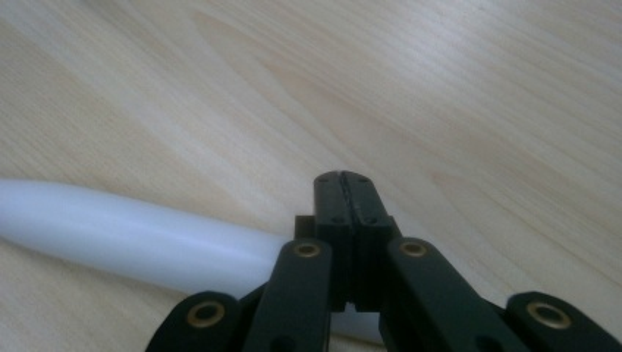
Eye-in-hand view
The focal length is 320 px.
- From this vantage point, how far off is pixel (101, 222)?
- 4.3 in
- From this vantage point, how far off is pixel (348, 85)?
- 6.3 in
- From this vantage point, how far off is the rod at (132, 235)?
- 4.2 in
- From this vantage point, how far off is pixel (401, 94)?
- 6.3 in
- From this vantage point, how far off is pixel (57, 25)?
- 6.3 in
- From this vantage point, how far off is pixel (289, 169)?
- 5.5 in
